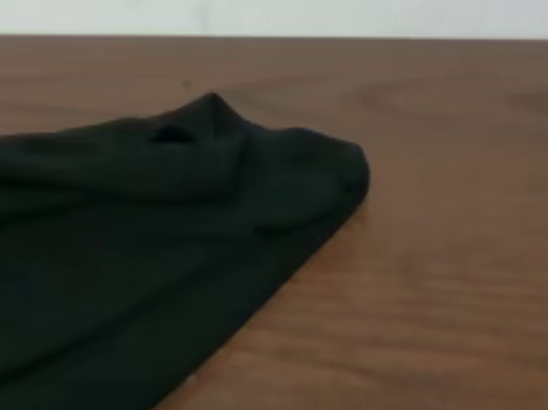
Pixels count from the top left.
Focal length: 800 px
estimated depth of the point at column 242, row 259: 38.0 cm
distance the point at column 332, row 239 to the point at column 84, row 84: 23.5 cm
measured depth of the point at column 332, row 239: 40.6 cm
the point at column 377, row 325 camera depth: 35.6 cm
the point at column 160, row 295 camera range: 35.5 cm
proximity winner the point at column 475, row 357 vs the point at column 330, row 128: the point at column 475, row 357
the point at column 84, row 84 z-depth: 54.5 cm
